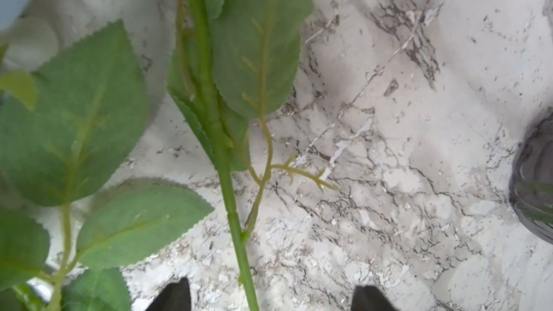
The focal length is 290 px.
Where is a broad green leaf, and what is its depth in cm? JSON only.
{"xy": [64, 144], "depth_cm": 9.0}
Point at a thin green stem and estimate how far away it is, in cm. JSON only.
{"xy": [206, 88], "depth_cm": 10.6}
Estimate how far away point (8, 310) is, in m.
0.111
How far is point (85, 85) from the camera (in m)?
0.086
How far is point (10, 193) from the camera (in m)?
0.101
